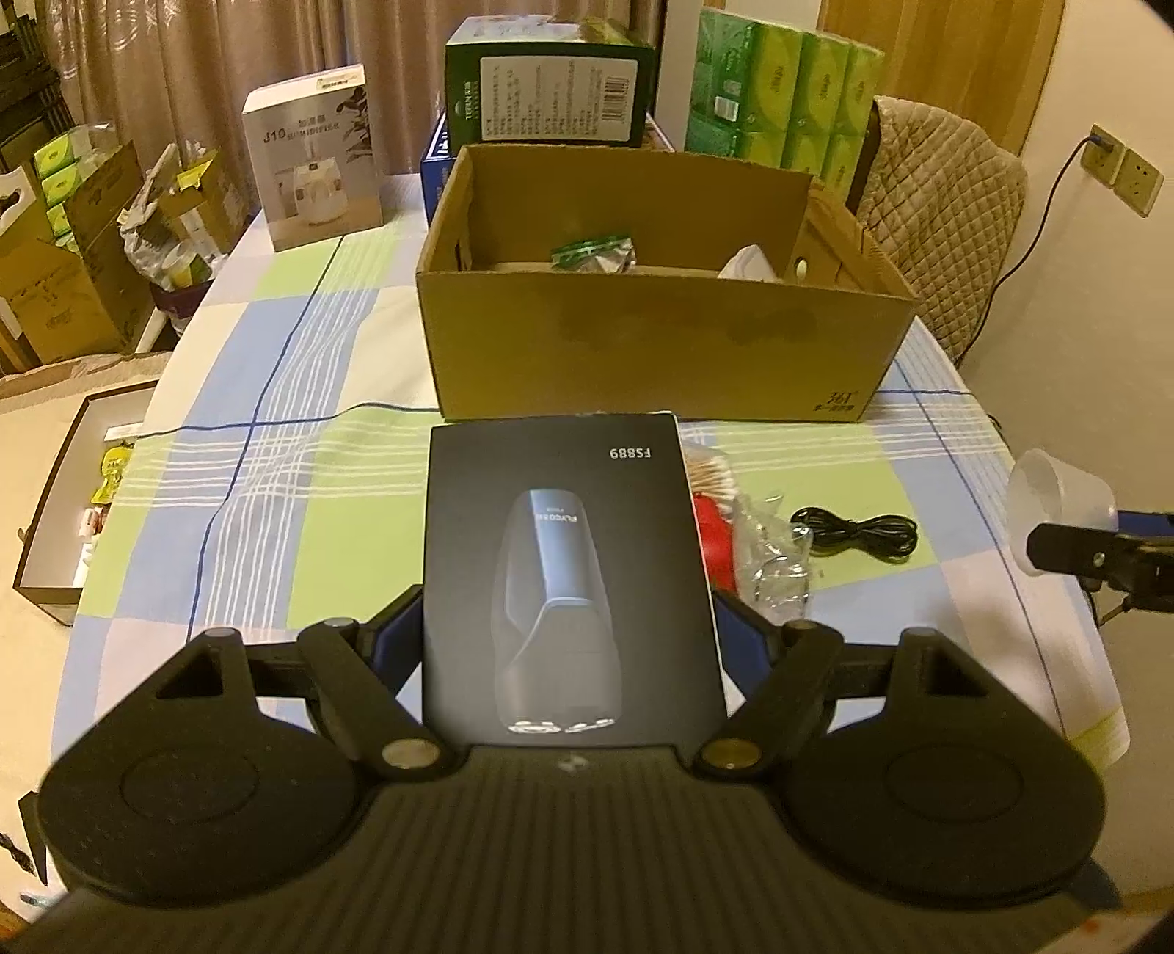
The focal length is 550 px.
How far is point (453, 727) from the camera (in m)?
0.119
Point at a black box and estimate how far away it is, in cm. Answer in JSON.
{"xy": [569, 614], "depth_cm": 13.2}
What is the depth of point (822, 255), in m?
0.440
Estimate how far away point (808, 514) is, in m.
0.333
